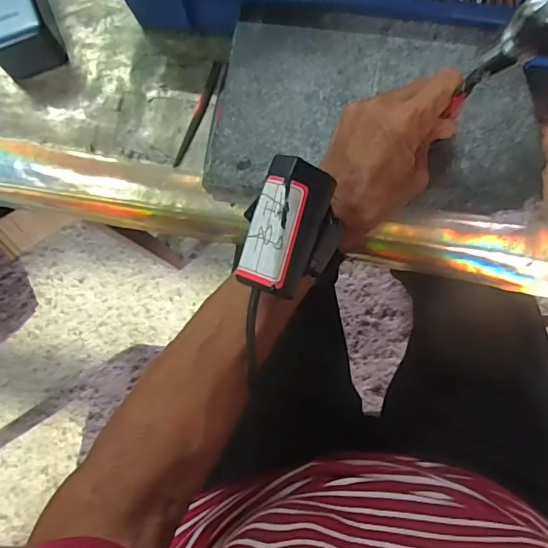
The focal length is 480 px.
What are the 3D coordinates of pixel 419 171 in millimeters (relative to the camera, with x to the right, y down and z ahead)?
(86, -61, 281)

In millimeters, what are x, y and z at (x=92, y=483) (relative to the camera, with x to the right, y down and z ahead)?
(-88, 101, 239)

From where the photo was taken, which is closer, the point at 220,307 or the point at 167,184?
the point at 220,307

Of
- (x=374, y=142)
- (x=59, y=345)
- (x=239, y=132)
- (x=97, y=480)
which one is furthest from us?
(x=59, y=345)

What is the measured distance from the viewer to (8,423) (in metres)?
0.90

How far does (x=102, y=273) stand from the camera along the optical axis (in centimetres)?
92.4

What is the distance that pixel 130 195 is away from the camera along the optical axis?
0.42 m

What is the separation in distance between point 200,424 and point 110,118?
0.28 m

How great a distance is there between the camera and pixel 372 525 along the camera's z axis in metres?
0.28

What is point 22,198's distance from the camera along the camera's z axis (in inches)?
17.22

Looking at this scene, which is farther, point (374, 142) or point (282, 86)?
point (282, 86)

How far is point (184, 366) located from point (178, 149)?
0.22 metres

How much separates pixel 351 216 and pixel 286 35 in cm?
17.7

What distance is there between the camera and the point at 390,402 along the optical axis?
479 mm

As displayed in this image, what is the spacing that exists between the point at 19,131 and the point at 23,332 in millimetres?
617

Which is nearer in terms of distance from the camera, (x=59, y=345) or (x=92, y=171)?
(x=92, y=171)

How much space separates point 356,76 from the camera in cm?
35.8

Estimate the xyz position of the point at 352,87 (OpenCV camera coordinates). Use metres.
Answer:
(0.060, -0.143, 0.357)

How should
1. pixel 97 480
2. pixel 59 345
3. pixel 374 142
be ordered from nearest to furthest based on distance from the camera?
1. pixel 97 480
2. pixel 374 142
3. pixel 59 345

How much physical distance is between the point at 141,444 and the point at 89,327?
0.73 meters

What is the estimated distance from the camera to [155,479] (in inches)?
9.62

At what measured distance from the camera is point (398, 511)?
286 millimetres

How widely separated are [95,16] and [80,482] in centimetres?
38.8
